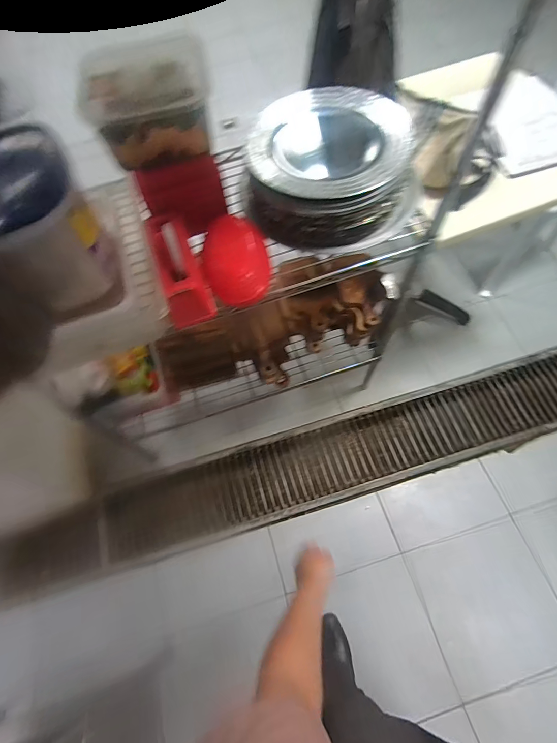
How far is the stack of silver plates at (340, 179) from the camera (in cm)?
74.6
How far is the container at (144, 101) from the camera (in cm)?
64.2
